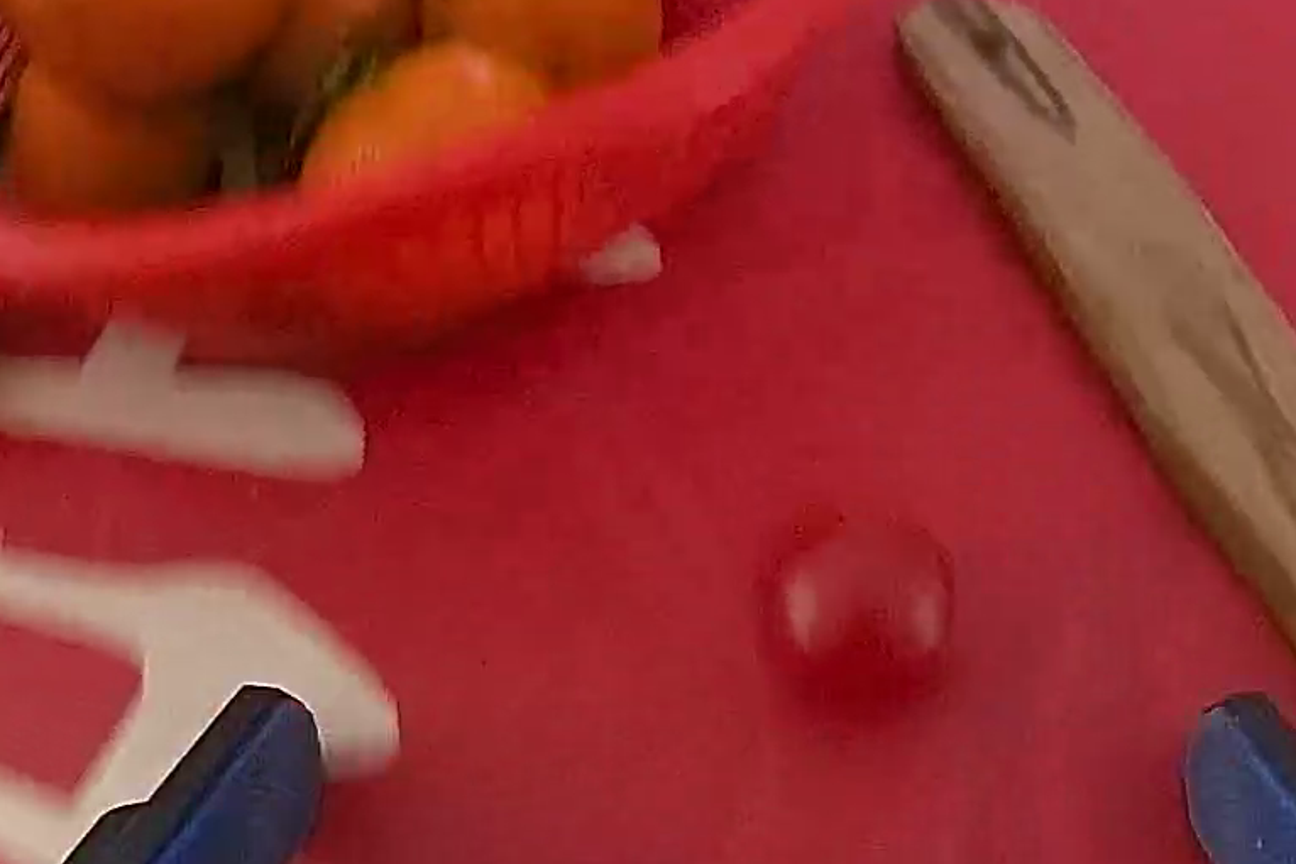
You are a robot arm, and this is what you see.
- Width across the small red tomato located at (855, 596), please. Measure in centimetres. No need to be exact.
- Approximately 2 centimeters
